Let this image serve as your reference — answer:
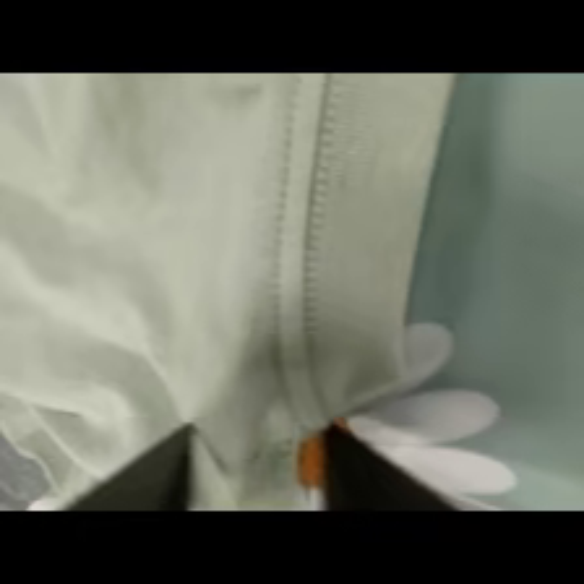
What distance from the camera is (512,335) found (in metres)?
0.13

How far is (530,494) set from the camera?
0.14 meters

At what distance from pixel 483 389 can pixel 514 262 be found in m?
0.03

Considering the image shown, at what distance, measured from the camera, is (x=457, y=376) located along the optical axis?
137 mm

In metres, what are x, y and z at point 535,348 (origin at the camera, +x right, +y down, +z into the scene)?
(0.058, 0.005, 0.124)

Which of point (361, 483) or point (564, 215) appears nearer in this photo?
point (564, 215)

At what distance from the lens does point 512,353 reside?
127mm

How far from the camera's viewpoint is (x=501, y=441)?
140 millimetres

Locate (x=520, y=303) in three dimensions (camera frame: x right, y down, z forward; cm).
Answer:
(5.4, -0.4, 12.1)

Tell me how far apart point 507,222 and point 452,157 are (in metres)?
0.02

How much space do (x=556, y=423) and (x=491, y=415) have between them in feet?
0.04

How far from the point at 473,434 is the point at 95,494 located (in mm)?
90

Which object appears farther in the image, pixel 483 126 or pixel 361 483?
pixel 361 483

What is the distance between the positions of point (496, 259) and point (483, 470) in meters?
0.06

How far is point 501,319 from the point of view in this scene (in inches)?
4.92

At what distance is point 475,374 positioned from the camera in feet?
0.44

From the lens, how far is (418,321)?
0.447ft

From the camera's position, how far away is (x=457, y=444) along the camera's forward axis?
14.7cm

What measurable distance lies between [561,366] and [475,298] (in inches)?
0.85

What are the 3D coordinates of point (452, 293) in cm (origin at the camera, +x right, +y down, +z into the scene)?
(4.3, -0.7, 12.9)
